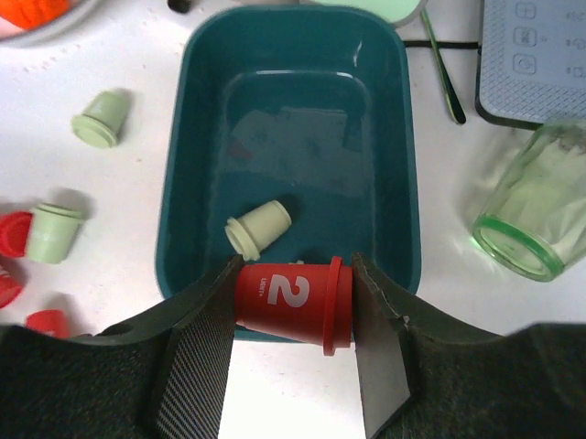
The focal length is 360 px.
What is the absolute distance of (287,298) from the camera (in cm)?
12.2

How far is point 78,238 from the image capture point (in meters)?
0.294

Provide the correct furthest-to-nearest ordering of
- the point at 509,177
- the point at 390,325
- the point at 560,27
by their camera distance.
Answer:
the point at 560,27 → the point at 509,177 → the point at 390,325

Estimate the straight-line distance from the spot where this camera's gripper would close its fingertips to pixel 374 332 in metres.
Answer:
0.058

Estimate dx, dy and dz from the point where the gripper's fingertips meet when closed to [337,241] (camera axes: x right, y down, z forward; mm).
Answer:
(39, -2, 138)

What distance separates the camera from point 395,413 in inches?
3.11

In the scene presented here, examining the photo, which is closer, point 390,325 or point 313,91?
point 390,325

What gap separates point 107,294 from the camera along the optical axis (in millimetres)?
281

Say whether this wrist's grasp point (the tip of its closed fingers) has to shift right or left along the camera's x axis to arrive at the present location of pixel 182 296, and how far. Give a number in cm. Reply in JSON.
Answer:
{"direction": "left", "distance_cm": 2.5}

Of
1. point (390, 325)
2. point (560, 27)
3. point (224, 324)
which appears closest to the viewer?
point (390, 325)

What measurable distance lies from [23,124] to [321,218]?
285 millimetres

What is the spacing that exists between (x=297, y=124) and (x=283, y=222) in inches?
3.83

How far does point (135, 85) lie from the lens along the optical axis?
1.088 feet

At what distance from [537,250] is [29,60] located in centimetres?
46.1

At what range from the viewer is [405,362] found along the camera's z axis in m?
0.071

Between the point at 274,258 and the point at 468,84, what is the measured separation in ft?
0.779

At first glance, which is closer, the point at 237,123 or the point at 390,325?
the point at 390,325

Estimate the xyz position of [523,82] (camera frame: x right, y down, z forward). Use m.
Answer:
(0.174, -0.106, 0.272)

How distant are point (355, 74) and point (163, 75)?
0.178 m

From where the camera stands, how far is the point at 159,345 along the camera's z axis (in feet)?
0.201

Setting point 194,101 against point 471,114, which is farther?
point 471,114

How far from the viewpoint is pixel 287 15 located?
273 mm

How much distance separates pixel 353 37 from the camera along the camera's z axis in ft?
0.937

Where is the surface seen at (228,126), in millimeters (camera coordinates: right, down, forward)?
(-59, -84, 315)

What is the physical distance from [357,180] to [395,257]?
0.262 ft

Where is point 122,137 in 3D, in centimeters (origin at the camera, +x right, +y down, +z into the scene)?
(-15.4, -7.5, 31.8)

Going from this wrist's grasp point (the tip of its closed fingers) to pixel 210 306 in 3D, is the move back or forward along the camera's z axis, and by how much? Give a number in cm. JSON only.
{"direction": "back", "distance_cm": 5.5}
